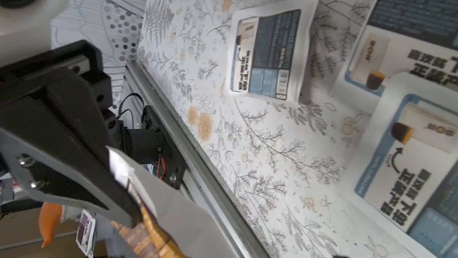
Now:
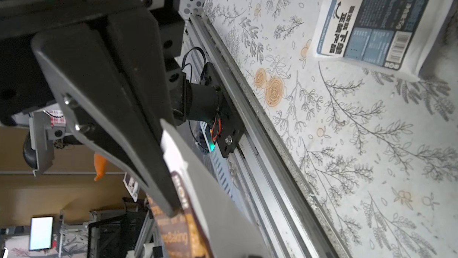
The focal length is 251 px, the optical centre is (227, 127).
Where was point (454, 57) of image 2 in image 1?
[319, 86]
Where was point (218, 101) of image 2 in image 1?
[158, 142]
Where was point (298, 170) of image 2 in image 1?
[234, 195]
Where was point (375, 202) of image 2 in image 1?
[291, 211]
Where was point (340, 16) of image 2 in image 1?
[241, 59]
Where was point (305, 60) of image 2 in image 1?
[224, 96]
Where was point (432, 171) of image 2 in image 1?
[322, 177]
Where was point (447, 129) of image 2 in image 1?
[325, 141]
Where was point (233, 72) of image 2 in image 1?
[171, 111]
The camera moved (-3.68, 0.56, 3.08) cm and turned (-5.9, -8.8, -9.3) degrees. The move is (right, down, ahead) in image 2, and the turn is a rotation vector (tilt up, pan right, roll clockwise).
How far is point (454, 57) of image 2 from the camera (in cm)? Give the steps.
Match in image 1: (319, 86)
Lens distortion: small, but non-square pixels can throw off triangulation
Depth by eye ~ 17.7 cm
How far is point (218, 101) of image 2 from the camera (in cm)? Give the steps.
Match in image 1: (158, 142)
Lens distortion: small
Corrected for the turn = (158, 142) rotated by (5.9, 8.8, 9.3) degrees = (199, 108)
Parallax in x = 199 - 218 = -19 px
Pixels from centre = 199 - 227 = -28 px
Depth = (focal length * move right - pixels from centre * move ahead) / parallax = (251 * (-3.68) - (-28) * 3.08) / (-19) = (-923.68 - (-86.24)) / (-19) = -837.44 / (-19) = 44.1 cm
